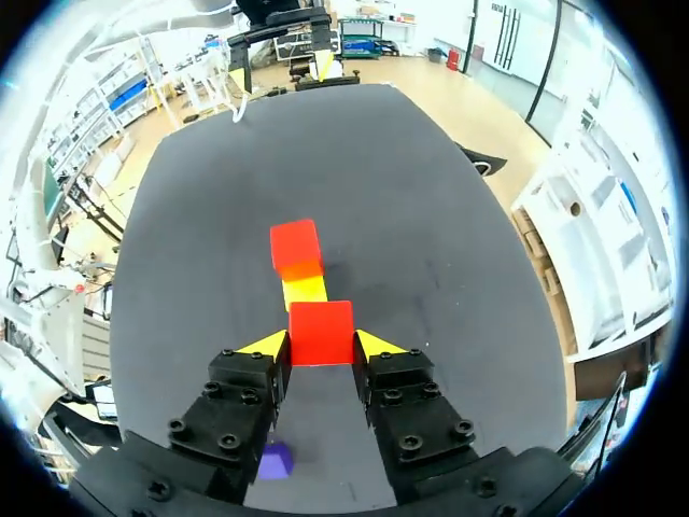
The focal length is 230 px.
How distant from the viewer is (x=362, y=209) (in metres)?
0.298

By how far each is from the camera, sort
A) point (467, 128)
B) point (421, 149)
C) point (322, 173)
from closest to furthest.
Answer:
1. point (322, 173)
2. point (421, 149)
3. point (467, 128)

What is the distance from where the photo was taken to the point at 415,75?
2301mm

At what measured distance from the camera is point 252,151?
37.5 centimetres

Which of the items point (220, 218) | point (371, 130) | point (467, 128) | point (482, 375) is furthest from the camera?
point (467, 128)

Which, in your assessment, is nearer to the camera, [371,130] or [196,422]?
[196,422]

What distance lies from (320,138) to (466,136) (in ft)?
6.374

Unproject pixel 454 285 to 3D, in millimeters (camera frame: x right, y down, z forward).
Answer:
(149, 42, 242)

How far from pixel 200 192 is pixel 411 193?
13.40 inches

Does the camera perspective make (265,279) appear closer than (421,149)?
Yes

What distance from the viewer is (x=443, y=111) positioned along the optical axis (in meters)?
1.800

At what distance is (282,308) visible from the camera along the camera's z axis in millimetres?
242

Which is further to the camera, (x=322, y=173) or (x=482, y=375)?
(x=322, y=173)

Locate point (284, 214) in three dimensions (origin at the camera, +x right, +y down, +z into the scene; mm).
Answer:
(-61, -48, 300)

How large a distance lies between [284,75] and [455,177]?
3.236 meters

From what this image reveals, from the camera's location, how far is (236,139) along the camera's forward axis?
1.313 ft

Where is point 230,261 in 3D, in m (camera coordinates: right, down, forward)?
(-0.126, 0.013, 0.272)

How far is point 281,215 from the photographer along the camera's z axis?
0.983 feet

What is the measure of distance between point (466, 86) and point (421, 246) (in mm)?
3679

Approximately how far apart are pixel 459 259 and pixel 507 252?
0.092 metres

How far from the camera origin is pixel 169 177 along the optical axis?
36.8 centimetres

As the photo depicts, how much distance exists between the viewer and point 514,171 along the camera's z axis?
1396 mm

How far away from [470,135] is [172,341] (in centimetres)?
237.3
